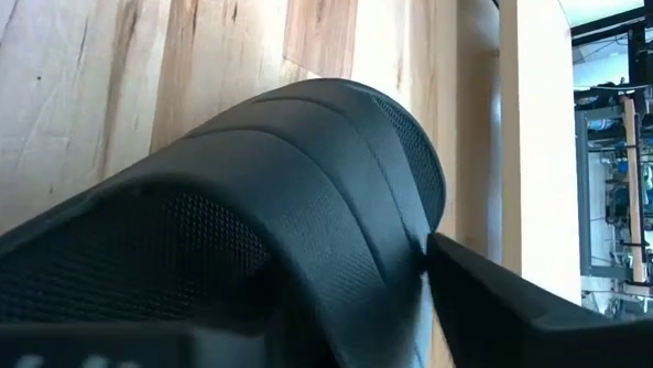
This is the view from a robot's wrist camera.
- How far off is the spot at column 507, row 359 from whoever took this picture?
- 0.062 meters
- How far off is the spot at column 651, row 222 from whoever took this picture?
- 2.400 meters
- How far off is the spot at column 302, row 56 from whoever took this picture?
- 0.152 meters
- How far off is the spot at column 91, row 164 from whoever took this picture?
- 0.096 meters
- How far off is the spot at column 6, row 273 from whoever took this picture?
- 0.069 meters
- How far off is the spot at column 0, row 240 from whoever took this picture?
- 0.077 meters
